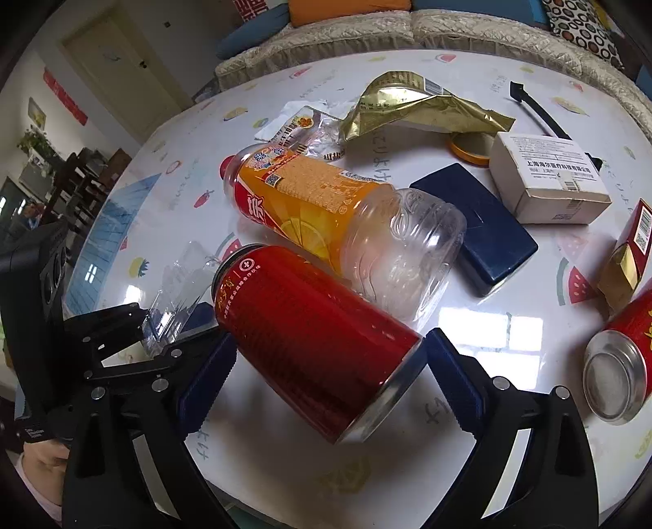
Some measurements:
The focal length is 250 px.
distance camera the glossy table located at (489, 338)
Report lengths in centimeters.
Around 12cm.

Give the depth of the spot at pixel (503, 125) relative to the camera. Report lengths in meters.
Somewhere near 0.14m.

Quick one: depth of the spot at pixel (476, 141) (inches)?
Roughly 7in from the viewpoint.

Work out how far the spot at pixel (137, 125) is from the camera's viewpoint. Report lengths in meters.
1.77m.

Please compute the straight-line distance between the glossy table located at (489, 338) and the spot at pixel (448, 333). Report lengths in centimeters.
Approximately 3cm.

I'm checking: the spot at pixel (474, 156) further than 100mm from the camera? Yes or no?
yes

